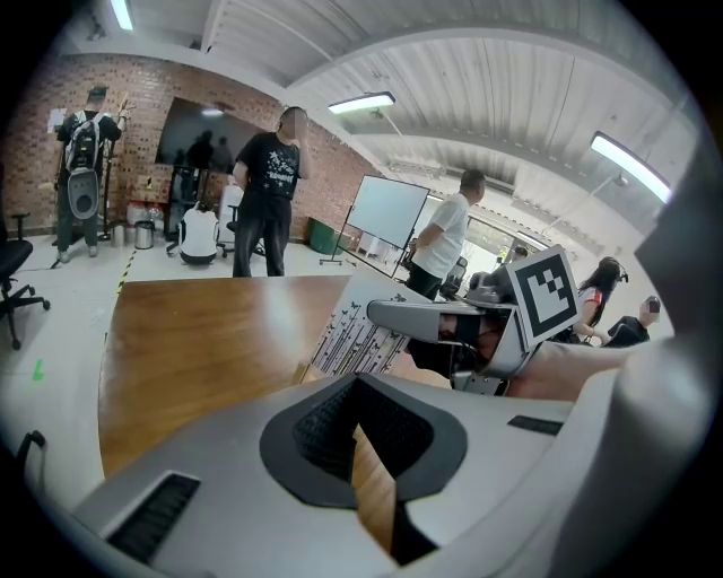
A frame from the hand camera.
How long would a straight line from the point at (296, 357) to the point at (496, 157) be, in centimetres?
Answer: 362.2 cm
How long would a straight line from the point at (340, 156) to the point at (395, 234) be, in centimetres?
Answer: 238.5 cm
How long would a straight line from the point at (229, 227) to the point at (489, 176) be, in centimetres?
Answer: 445.9 cm
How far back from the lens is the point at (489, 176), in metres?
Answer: 2.568 m
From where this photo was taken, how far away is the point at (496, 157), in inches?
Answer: 75.9 in
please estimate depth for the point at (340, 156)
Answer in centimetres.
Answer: 311.4 cm
